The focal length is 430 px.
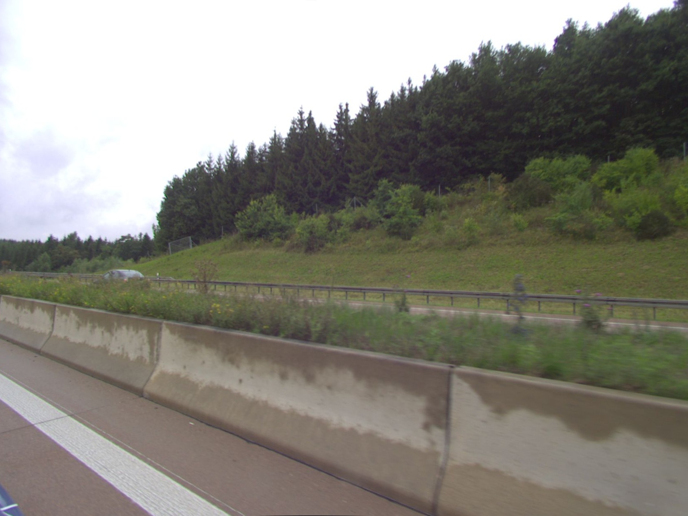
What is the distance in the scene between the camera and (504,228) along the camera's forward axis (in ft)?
109

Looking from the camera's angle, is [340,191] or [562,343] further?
[340,191]

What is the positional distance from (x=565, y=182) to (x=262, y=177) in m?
39.4

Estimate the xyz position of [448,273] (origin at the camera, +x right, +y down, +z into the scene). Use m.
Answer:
(6.97, 1.02, 29.43)

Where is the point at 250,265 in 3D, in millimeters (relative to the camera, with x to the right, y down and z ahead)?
(-9725, 724, 43914)

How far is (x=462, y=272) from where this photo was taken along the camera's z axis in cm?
2900

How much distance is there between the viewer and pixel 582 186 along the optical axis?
101 feet

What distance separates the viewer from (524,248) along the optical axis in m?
29.6

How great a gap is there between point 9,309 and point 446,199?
1443 inches

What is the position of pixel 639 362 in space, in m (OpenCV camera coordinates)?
(1.70, 0.59, 2.61)

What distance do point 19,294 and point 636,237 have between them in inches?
1190

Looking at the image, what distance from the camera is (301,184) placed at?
188ft

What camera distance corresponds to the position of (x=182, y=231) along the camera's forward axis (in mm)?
64061

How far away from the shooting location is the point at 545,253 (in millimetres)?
28129

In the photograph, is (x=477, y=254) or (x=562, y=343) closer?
(x=562, y=343)

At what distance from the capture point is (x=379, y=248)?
121ft

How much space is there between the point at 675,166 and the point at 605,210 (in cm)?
870

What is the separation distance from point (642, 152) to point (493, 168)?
46.0 feet

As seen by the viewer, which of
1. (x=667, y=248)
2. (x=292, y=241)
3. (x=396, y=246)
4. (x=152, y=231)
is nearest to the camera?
(x=667, y=248)

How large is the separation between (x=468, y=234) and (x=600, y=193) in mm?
9226

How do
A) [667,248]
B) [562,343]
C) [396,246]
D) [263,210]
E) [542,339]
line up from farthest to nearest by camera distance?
[263,210]
[396,246]
[667,248]
[542,339]
[562,343]

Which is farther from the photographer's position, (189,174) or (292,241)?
(189,174)

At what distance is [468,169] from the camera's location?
2005 inches
